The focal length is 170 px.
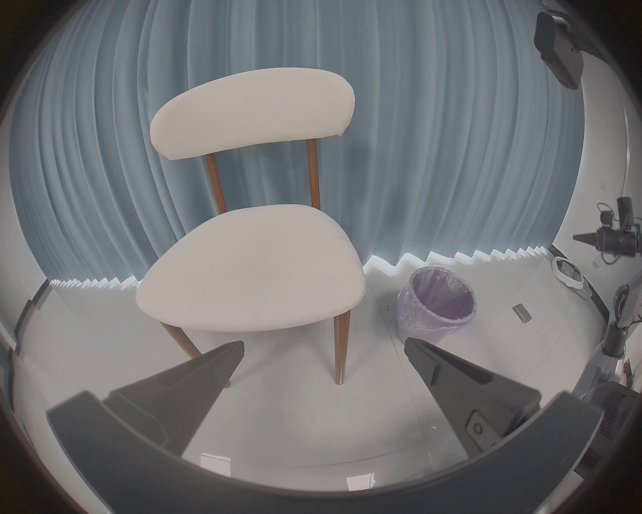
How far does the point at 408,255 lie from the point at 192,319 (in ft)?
3.375

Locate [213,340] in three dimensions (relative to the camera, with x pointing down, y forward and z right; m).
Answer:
(0.364, 0.643, -0.471)

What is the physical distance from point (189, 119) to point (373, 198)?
674 mm

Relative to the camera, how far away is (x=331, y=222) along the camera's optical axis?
0.382 metres

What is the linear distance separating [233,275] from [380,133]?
0.661 meters

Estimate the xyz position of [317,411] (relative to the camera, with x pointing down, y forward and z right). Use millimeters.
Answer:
(452, 409, -11)

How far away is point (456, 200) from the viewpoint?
0.705 m

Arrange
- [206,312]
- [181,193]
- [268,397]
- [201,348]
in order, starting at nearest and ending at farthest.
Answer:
[206,312] < [268,397] < [181,193] < [201,348]

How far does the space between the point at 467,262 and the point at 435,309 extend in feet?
2.098

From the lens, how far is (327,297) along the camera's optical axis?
222 millimetres

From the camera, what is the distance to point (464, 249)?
0.890m

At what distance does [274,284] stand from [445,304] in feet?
1.941

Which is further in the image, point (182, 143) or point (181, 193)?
point (181, 193)

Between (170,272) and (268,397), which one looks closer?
(170,272)

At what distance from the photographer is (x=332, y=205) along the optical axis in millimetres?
686

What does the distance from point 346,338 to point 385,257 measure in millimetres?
651

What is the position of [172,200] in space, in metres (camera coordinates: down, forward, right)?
(-0.216, 0.512, -0.563)

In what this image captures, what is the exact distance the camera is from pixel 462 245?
2.883 ft

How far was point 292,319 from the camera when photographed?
8.23 inches

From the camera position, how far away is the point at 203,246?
0.315m

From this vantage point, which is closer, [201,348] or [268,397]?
[268,397]

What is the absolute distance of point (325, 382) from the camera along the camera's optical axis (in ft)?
1.576

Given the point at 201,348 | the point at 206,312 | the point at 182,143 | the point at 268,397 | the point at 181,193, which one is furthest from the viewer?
the point at 201,348
